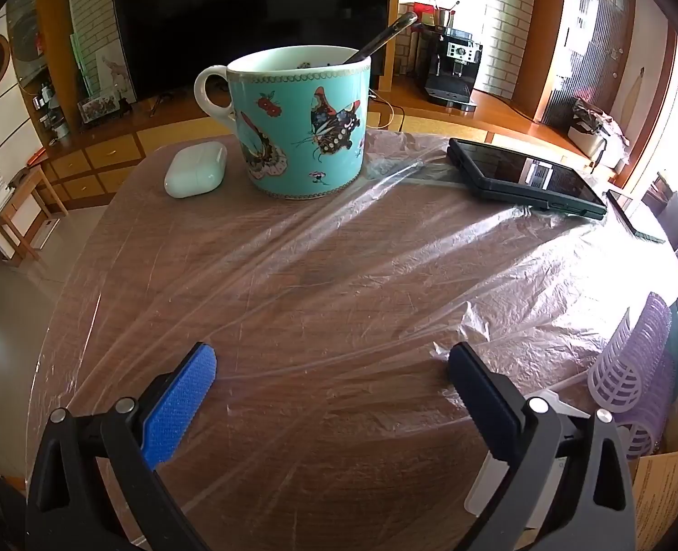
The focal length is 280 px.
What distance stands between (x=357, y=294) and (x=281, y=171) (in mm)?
80

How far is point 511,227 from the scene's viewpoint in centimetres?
15.6

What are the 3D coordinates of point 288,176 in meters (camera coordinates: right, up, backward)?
(-0.028, 0.055, -0.148)

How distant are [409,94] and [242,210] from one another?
114.8 centimetres

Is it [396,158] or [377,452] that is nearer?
[377,452]

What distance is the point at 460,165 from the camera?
0.600 feet

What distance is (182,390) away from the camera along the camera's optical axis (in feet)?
0.250

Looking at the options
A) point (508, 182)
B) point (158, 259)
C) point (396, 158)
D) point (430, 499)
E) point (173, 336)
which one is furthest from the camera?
point (396, 158)

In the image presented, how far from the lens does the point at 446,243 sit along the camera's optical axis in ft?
0.476

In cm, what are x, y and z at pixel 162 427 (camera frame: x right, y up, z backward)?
(-5.1, -4.4, -6.0)

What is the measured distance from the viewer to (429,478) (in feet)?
0.265

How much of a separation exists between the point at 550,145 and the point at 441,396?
4.515 ft

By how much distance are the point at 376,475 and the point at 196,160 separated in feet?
0.664

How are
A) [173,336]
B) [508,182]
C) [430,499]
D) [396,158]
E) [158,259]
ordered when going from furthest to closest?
[396,158]
[508,182]
[158,259]
[173,336]
[430,499]

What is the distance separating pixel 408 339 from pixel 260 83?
13.3cm

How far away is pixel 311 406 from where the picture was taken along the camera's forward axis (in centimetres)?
9.7

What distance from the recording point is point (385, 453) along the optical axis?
0.088 meters

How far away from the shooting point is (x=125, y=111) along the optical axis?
101.6 cm

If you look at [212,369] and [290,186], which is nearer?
[212,369]

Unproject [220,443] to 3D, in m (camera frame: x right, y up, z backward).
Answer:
(-0.044, -0.064, -0.086)

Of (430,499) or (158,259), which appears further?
(158,259)

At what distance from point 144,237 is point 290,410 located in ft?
0.442

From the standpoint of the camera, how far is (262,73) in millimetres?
99
